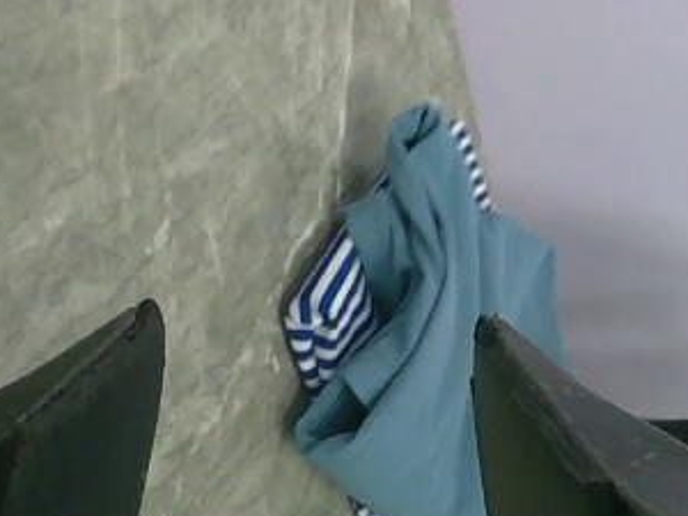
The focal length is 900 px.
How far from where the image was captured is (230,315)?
35.8 centimetres

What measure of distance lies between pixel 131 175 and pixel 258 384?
0.104 metres

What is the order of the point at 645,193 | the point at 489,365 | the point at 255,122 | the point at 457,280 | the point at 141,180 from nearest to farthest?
the point at 489,365
the point at 141,180
the point at 255,122
the point at 457,280
the point at 645,193

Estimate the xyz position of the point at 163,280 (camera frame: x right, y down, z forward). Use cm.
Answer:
(-6.5, 0.8, 32.8)

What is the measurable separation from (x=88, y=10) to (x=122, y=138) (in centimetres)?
4.5

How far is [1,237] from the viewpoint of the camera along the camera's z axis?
0.885ft

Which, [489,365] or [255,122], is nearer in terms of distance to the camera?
[489,365]

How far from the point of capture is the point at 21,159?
0.277 m

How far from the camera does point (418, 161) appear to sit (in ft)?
1.332

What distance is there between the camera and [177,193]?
33.6cm

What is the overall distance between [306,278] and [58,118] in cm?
14.6

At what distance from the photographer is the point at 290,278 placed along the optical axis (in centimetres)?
39.2

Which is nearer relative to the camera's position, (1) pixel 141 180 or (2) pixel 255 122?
(1) pixel 141 180

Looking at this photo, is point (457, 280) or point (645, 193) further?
point (645, 193)

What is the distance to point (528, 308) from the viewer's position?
44.9 centimetres

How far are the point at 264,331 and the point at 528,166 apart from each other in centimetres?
28.0

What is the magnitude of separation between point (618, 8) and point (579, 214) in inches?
5.33

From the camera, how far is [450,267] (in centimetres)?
40.1

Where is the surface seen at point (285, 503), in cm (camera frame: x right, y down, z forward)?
(-2.5, 10.3, 38.0)

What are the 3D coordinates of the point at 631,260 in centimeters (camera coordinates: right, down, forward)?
(18.8, 0.1, 58.4)

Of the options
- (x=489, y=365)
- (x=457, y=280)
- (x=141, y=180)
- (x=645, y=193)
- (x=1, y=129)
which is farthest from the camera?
(x=645, y=193)

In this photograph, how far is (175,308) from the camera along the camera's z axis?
0.332m

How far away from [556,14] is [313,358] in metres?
0.290
